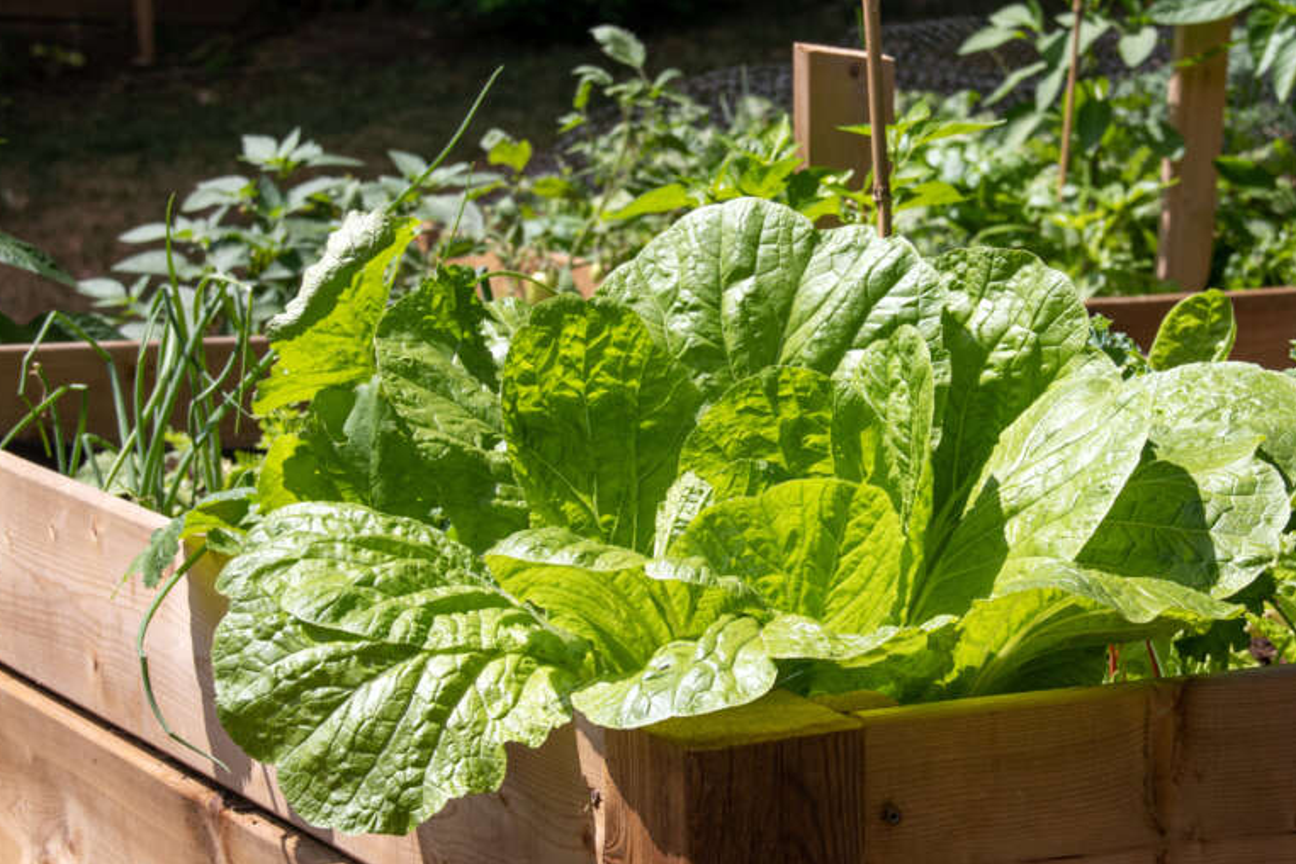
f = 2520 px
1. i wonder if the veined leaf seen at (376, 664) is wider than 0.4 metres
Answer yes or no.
no
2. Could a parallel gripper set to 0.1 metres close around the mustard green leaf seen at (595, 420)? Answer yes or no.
no
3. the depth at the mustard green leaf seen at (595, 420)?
approximately 1.46 metres
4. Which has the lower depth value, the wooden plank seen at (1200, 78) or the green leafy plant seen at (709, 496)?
the green leafy plant
